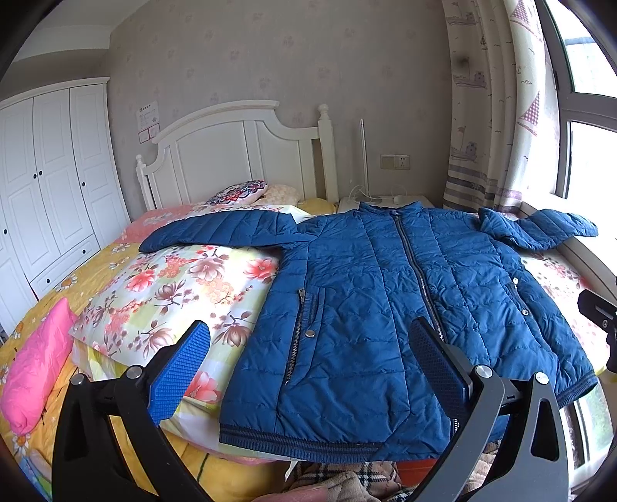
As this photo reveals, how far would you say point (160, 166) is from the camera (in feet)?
4.772

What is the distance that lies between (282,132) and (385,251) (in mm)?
1078

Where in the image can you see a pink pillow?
(35, 363)

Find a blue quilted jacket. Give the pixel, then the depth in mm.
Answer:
(386, 301), 336 mm

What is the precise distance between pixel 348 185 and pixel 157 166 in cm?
141.9

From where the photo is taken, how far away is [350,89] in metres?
1.072

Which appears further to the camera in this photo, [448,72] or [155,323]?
[448,72]

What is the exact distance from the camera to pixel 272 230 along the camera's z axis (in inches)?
21.78

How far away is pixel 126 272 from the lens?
0.460m

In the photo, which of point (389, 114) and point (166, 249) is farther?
point (389, 114)

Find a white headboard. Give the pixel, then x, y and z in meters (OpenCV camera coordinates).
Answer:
(239, 155), at (-0.436, -0.623, 1.343)

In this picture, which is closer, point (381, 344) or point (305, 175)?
point (381, 344)

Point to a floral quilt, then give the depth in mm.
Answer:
(174,294), 383 mm

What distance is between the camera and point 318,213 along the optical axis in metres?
1.185

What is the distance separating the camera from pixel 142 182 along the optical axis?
152.2cm

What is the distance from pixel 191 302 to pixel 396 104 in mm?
1330

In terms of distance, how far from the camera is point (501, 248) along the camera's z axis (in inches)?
15.44

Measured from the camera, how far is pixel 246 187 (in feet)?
3.848

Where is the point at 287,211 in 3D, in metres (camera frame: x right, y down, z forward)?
(-0.069, -0.139, 0.735)

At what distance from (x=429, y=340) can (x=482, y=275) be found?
361 millimetres

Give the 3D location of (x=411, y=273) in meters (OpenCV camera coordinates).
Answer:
(0.173, 0.031, 0.383)
